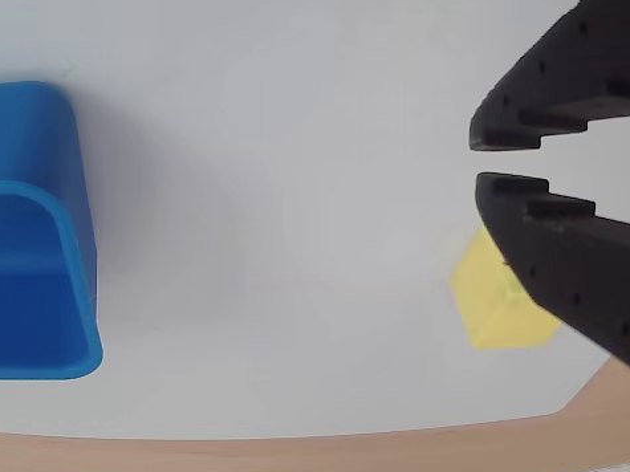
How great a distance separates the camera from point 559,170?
30.6 centimetres

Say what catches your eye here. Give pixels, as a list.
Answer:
- blue rectangular bin (1,241)
- yellow cube (492,301)

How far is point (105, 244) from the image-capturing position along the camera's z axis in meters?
0.29

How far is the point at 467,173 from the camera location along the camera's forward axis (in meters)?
0.30

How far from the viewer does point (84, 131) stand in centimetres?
25.2
